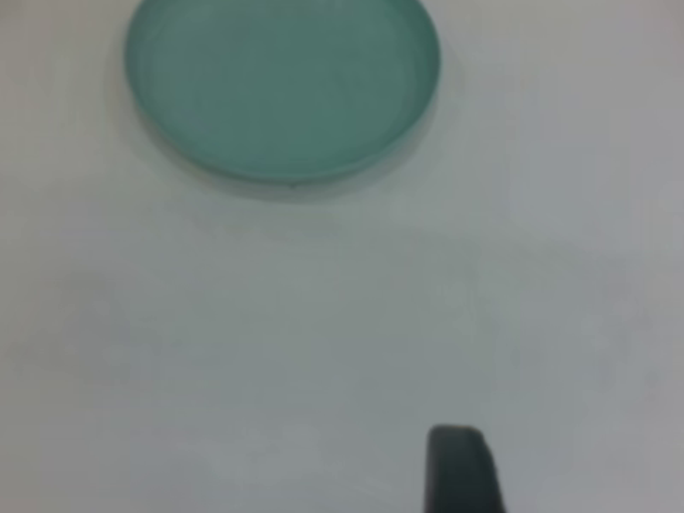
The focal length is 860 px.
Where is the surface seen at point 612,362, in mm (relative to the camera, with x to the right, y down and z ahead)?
(147, 58, 477)

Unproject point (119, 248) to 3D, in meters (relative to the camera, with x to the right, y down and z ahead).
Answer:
(-0.128, -0.005, 0.491)

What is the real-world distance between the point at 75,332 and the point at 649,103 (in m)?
0.391

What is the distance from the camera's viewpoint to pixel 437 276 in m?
0.497

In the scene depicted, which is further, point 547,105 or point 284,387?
point 547,105

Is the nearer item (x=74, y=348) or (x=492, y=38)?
(x=74, y=348)

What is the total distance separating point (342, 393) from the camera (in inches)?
17.89

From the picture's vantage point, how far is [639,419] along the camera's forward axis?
460 millimetres

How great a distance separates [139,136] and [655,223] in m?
0.318

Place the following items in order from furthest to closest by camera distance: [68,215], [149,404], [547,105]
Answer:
[547,105] → [68,215] → [149,404]

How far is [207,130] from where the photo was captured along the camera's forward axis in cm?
53.3

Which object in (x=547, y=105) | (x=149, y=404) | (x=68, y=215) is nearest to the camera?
(x=149, y=404)

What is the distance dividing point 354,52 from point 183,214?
16.4cm

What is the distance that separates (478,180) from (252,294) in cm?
16.0

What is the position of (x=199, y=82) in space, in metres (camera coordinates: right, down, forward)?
(-0.091, -0.112, 0.553)

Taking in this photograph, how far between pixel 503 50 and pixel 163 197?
0.254 metres

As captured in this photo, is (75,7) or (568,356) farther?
(75,7)

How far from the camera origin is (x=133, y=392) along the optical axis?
17.54 inches

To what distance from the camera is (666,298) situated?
0.501m

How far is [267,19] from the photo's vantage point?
584 mm

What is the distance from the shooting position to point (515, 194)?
1.745 feet

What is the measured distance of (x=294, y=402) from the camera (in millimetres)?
450

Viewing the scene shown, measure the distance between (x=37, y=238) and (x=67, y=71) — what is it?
129 mm
